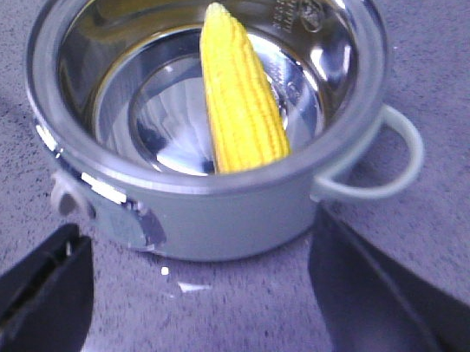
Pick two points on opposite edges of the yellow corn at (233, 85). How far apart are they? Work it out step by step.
Actual span ≈ 4.6 cm
Edge pixels: (204, 90), (267, 81)
Span in the image = √((267 − 204)² + (90 − 81)²) = 64 px
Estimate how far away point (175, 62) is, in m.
0.40
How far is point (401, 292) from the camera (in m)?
0.08
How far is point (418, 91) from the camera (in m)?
0.42
